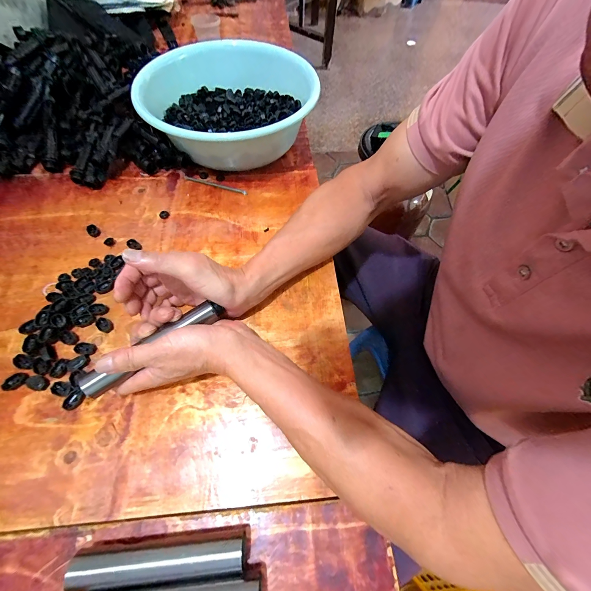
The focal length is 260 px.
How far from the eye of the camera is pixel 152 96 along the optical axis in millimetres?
453

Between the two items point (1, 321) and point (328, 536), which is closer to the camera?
point (328, 536)

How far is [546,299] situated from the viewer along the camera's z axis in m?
0.192

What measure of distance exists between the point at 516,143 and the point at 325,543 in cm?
38.3

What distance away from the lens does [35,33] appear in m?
0.514

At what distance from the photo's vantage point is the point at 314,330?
33.4 cm

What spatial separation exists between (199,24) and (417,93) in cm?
183.7

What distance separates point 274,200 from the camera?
443 millimetres

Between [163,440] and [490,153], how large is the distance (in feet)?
1.380

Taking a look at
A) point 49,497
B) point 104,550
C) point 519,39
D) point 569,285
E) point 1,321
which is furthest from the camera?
point 1,321

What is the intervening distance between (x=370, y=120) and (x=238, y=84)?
1.471 meters

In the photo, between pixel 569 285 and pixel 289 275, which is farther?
pixel 289 275

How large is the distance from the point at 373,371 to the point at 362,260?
534 millimetres

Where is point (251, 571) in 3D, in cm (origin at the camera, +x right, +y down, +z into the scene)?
(-3.8, 23.5, 22.1)

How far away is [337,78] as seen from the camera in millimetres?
1900

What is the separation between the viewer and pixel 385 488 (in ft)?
0.661

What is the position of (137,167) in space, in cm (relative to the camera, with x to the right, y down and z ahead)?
(-28.4, -22.9, 46.5)

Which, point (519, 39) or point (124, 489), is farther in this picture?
point (124, 489)

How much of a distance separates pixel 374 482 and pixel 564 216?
239 millimetres

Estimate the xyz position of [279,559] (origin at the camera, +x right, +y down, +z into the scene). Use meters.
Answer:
(-0.014, 0.235, 0.231)

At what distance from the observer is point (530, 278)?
20.4 cm

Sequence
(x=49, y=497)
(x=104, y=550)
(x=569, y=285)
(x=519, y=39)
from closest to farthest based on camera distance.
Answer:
(x=569, y=285) < (x=519, y=39) < (x=104, y=550) < (x=49, y=497)

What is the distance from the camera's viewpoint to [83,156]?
17.45 inches
